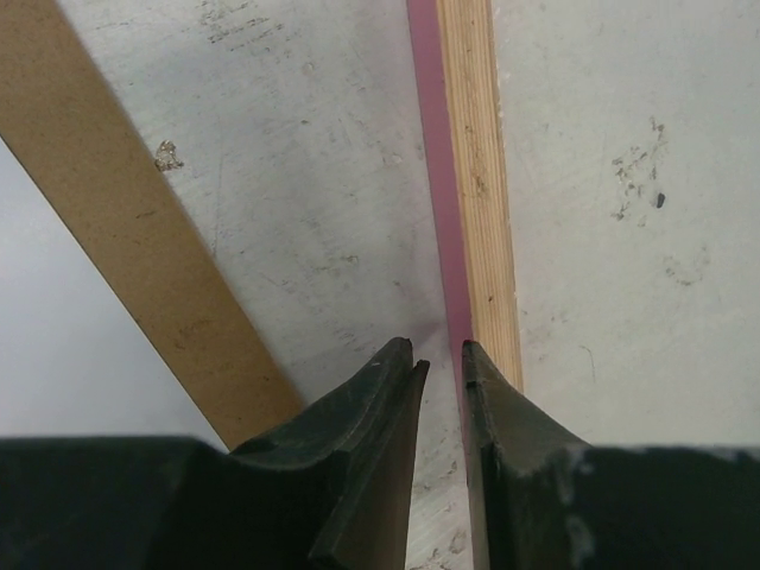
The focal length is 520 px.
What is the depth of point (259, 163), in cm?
13.5
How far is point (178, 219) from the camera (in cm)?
12.9
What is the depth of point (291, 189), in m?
0.140
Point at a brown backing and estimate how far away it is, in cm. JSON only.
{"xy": [29, 74], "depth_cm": 11.1}
